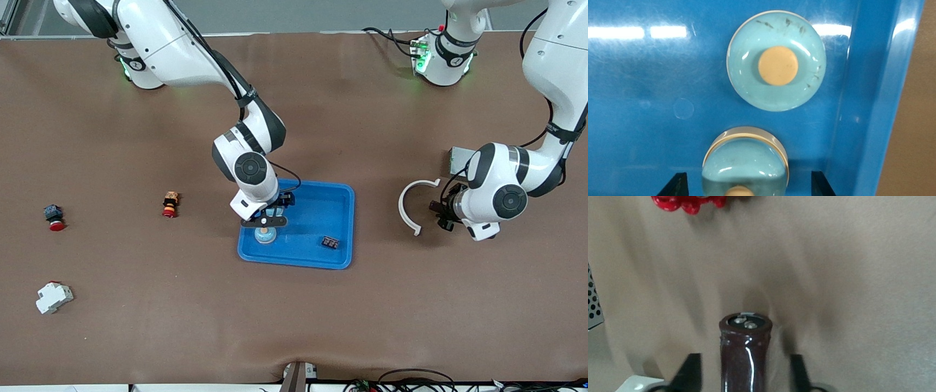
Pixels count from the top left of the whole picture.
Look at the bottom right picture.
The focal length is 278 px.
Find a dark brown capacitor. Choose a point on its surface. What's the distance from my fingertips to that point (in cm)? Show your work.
Where the fingertips would meet: at (744, 378), depth ~ 16.4 cm
Dark brown capacitor: at (744, 373), depth ~ 14.9 cm
Ahead = object depth - fingertip depth = 14.9 - 16.4 = -1.5 cm
Right of the fingertips ~ 0.1 cm
Down from the fingertips ~ -0.8 cm
Distance = sqrt(ahead**2 + right**2 + down**2) = sqrt((-1.5)**2 + 0.1**2 + (-0.8)**2) = 1.7 cm
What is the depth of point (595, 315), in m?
0.199
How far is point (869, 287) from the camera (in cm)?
14.8
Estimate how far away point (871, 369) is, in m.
0.158
